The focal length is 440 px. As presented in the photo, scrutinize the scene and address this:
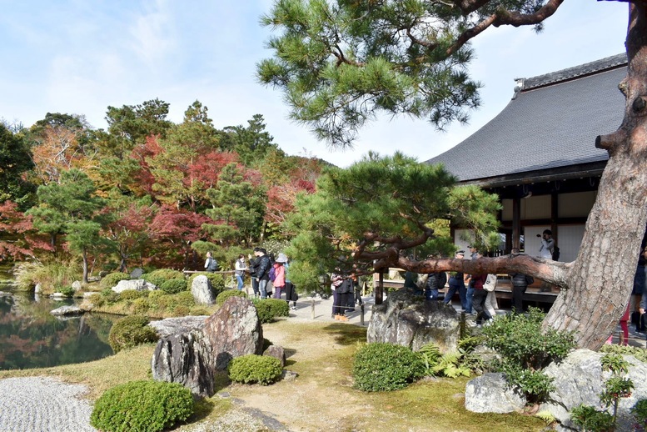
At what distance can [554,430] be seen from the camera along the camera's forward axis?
4145mm

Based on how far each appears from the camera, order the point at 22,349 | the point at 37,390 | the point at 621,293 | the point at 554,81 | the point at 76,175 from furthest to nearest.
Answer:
the point at 76,175
the point at 554,81
the point at 22,349
the point at 37,390
the point at 621,293

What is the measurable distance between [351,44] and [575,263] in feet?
11.2

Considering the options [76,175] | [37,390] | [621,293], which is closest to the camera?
[621,293]

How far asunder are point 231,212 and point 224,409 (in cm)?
1423

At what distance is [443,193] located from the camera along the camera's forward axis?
232 inches

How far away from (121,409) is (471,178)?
27.4 feet

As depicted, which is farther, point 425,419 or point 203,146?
point 203,146

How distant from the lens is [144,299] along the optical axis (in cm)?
1289

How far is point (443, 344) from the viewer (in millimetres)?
6254

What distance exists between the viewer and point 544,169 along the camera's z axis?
28.8ft

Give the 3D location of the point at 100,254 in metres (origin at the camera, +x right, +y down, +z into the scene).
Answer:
(-9.58, 1.66, 19.02)

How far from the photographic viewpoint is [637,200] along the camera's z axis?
175 inches

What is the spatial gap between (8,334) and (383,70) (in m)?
12.3

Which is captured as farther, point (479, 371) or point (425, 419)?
point (479, 371)

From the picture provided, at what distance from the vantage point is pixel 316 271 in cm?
638

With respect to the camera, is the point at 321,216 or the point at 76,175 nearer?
the point at 321,216

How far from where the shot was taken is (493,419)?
14.6ft

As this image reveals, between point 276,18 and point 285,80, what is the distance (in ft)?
2.41

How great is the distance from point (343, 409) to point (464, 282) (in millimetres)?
5758

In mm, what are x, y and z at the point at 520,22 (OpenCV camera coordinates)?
(2286, -2242, 5152)

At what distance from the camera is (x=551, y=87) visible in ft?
48.9

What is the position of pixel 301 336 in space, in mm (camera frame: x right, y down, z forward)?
(-430, 2389, 8797)
